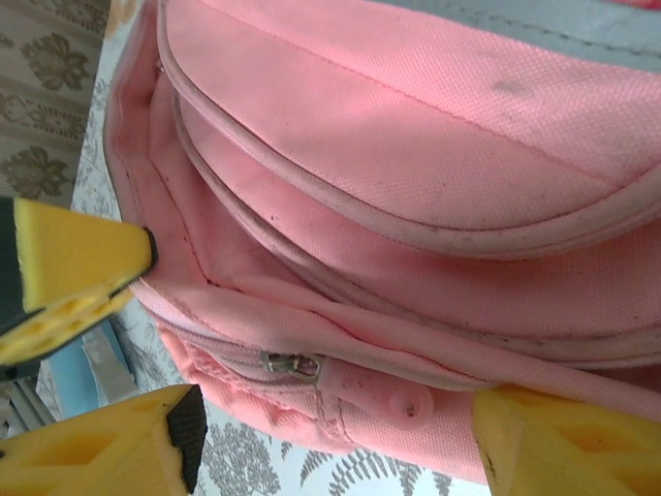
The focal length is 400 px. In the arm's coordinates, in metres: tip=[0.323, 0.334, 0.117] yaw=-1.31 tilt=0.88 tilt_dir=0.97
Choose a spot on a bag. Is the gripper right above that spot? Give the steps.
Bag: at (398, 204)
Spot straight below the gripper: (357, 396)
Error right in the image: about 0.015 m
Error up in the image: about 0.046 m
Image right, in the arm's axes = (cos(yaw), sin(yaw)) = (cos(-1.31), sin(-1.31)) = (0.258, -0.966)
Image up, in the arm's axes = (-sin(yaw), cos(yaw)) = (0.966, 0.258)
Move = error right * image right + error up * image up = 0.015 * (0.258, -0.966) + 0.046 * (0.966, 0.258) = (0.048, -0.003) m
Target = tip + move = (0.323, 0.334) + (0.048, -0.003) = (0.371, 0.331) m
Length of the move = sqrt(0.048^2 + (-0.003)^2) = 0.048 m
Lined up (within 0.02 m)? 0.048 >= 0.02, so no
